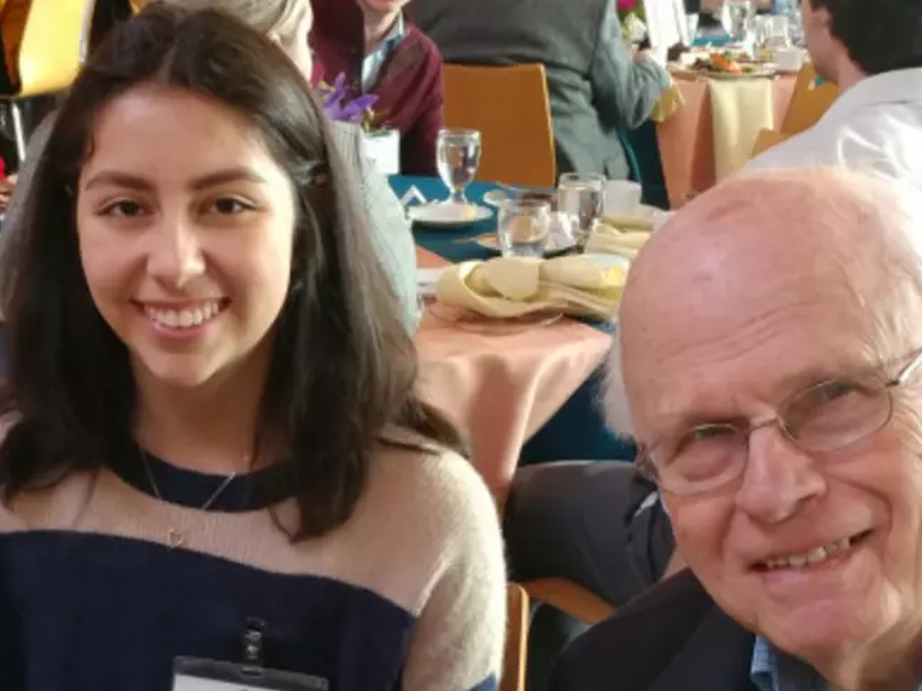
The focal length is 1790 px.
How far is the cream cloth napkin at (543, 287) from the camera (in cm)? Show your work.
Opposite edges: (435, 285), (624, 287)
Actual span ≈ 34.7 cm
Span in pixels = sqrt((624 - 435)^2 + (287 - 285)^2) = 189 px
Depth = focal length * actual span / span in pixels = 1790 * 34.7 / 189 = 328.6 cm
